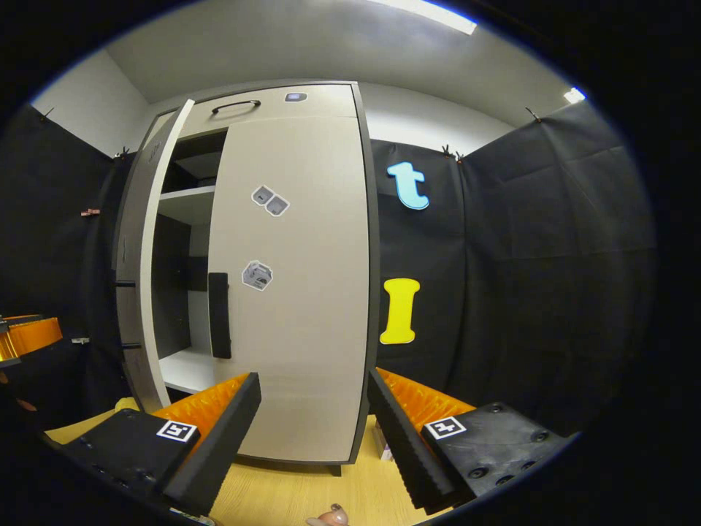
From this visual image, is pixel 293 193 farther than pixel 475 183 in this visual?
No

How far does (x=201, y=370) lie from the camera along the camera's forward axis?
1.358 ft

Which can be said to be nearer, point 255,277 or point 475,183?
point 255,277

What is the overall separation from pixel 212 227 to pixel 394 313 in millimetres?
827

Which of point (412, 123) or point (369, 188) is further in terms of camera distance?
point (412, 123)

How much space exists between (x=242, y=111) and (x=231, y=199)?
297 mm

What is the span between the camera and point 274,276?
0.30 metres

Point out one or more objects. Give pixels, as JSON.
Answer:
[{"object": "wooden tabletop", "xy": [294, 496]}]

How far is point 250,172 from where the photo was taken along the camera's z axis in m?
0.30

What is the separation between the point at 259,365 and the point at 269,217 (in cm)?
24.0

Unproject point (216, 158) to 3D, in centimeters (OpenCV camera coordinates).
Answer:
(-34.2, -32.4, 49.1)

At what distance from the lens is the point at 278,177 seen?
31.1 centimetres

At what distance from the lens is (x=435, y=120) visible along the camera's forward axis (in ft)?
4.18

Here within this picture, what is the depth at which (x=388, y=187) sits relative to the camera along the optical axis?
102.1 cm

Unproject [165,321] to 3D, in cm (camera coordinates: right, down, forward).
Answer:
(-47.2, 17.3, 44.7)

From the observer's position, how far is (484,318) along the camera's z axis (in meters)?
0.91

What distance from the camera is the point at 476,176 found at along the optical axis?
101.9 cm

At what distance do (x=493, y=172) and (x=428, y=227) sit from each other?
0.49 m
